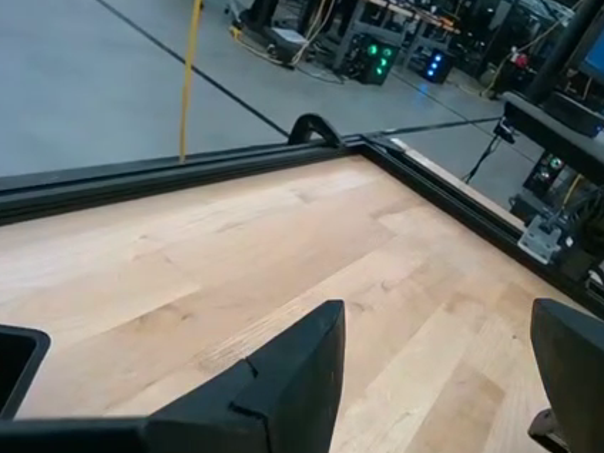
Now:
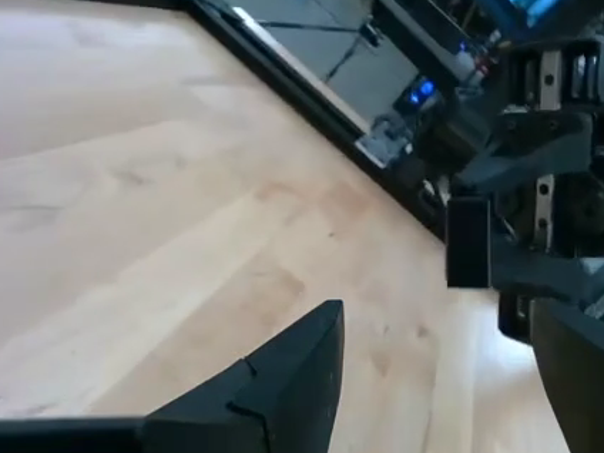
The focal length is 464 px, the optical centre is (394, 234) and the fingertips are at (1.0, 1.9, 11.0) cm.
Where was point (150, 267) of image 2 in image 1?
[384, 382]
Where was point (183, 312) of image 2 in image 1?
[415, 422]
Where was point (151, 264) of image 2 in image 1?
[384, 380]
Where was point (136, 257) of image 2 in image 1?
[373, 374]
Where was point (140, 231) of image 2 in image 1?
[371, 352]
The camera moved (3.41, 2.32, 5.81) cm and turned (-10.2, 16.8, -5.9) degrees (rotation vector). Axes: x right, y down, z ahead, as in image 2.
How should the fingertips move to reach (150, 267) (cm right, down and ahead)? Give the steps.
Same point in image 1: (384, 382)
Lens distortion: small
With the camera's turn undone = (384, 382) rotated by (10.2, -16.8, 5.9) degrees = (235, 291)
Parallax in x = 235 - 150 = 85 px
Pixels from centre = 235 - 394 = -159 px
Depth = (focal length * move right - pixels from centre * move ahead) / parallax = (464 * 3.41 - (-159) * 5.81) / 85 = (1582.24 - (-923.79)) / 85 = 2506.03 / 85 = 29.5 cm
Right of the camera = (x - centre x) * depth / focal length = (150 - 394) * 29.5 / 464 = -15.5 cm
Down from the camera = (y - centre y) * depth / focal length = (267 - 234) * 29.5 / 464 = 2.1 cm
Offset = (right, down, depth) - fingertips = (-15.5, 2.1, 29.5) - (1.0, 1.9, 11.0) = (-16.5, 0.2, 18.5) cm
Would the fingertips close on that exact spot? no
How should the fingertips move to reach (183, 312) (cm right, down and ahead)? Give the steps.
Same point in image 1: (415, 422)
Lens distortion: small
With the camera's turn undone = (415, 422) rotated by (10.2, -16.8, 5.9) degrees = (264, 330)
Parallax in x = 264 - 183 = 81 px
Pixels from centre = 264 - 394 = -130 px
Depth = (focal length * move right - pixels from centre * move ahead) / parallax = (464 * 3.41 - (-130) * 5.81) / 81 = (1582.24 - (-755.3)) / 81 = 2337.54 / 81 = 28.9 cm
Right of the camera: about -13.3 cm
Down from the camera: about 4.9 cm
Offset = (right, down, depth) - fingertips = (-13.3, 4.9, 28.9) - (1.0, 1.9, 11.0) = (-14.3, 3.0, 17.9) cm
Would the fingertips close on that exact spot? no
